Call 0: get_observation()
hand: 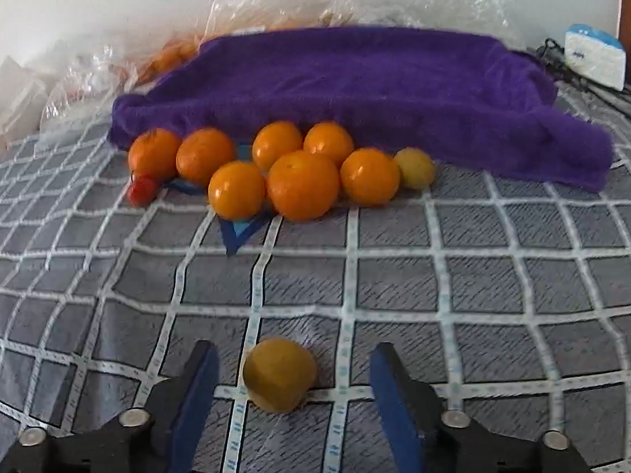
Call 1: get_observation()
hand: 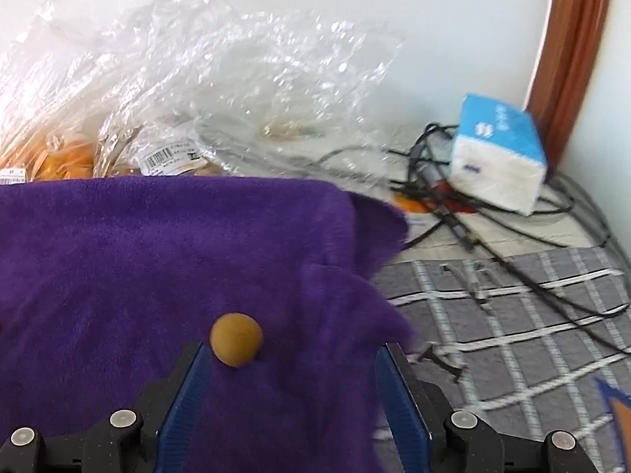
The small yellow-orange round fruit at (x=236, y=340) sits 17.4 cm from the camera.
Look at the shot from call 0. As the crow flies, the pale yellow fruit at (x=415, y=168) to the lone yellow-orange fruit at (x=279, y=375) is 13.5 cm.
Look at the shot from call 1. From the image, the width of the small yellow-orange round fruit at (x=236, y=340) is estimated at 2.7 cm.
